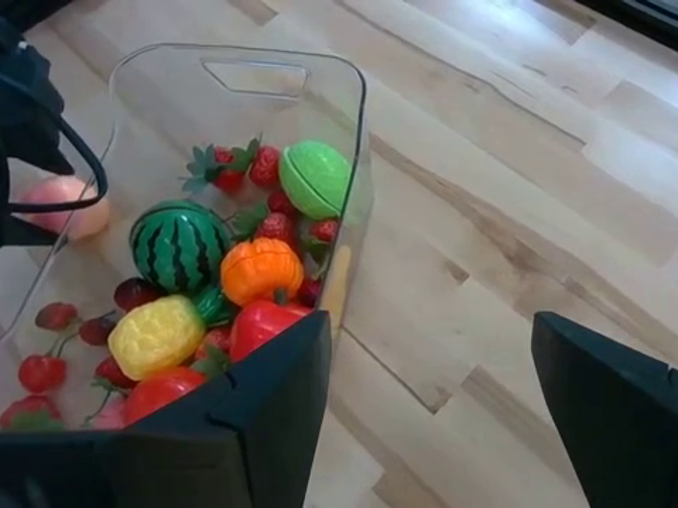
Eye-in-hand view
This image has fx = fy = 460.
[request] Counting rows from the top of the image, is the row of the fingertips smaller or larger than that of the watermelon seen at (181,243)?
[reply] Larger
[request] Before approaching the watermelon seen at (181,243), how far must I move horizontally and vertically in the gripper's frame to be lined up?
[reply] 15.0 cm to the left and 4.2 cm down
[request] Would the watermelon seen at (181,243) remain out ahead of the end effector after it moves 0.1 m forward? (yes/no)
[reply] Yes
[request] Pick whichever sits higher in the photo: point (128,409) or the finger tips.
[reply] The finger tips
